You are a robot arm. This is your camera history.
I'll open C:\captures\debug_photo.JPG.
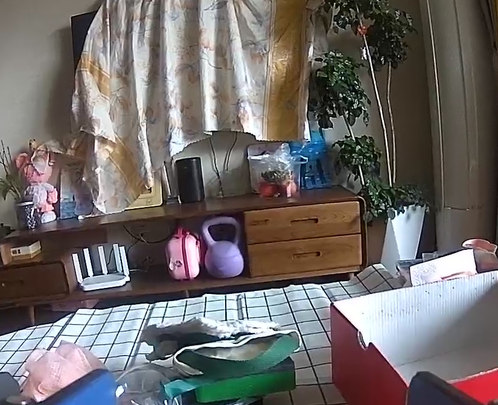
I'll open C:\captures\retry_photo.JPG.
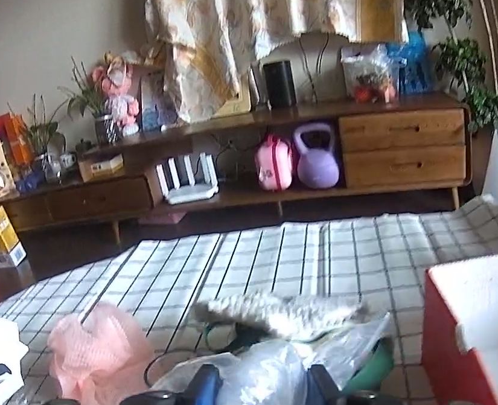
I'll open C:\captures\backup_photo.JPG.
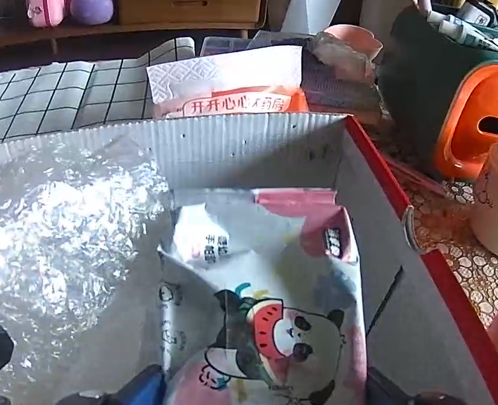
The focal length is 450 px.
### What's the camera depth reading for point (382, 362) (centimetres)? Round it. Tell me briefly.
23 cm.

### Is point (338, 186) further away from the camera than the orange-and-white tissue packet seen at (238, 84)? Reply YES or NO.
NO

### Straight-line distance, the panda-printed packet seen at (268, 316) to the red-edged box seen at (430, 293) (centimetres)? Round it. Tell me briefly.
8 cm

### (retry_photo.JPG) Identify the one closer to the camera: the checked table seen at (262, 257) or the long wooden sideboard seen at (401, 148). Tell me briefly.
The checked table is closer.

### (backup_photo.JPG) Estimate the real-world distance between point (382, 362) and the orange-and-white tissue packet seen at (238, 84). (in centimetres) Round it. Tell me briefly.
My estimate is 22 cm.

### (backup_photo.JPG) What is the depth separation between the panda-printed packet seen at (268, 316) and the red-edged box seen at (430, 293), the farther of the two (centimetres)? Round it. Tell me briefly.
3 cm more distance.

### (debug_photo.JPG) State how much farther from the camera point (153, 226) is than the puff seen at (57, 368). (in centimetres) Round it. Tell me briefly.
Close to 168 cm.

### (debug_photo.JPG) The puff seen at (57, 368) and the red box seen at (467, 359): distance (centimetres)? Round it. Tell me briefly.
Approximately 49 cm.

